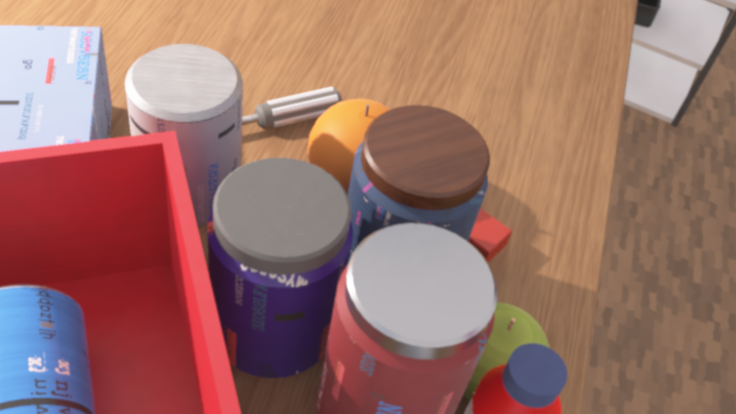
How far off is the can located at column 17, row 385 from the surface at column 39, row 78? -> about 233 millimeters
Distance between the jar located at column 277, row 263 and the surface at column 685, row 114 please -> about 2001 millimeters
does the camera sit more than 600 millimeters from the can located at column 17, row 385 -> no
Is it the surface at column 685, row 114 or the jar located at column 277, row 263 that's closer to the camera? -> the jar located at column 277, row 263
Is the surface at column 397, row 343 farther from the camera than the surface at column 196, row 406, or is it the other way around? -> the surface at column 196, row 406
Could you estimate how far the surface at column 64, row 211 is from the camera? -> about 494 millimeters
